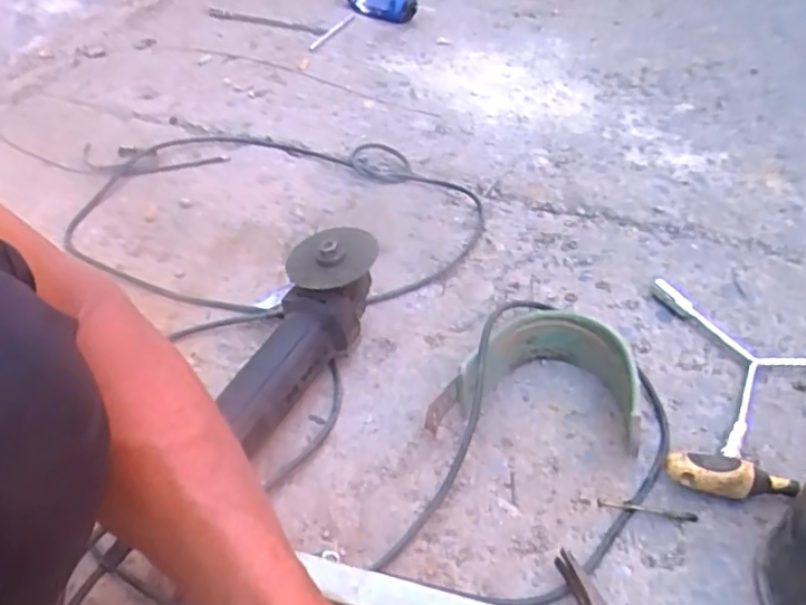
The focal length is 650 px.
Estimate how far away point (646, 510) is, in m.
0.529
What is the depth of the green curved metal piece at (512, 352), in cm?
60.1
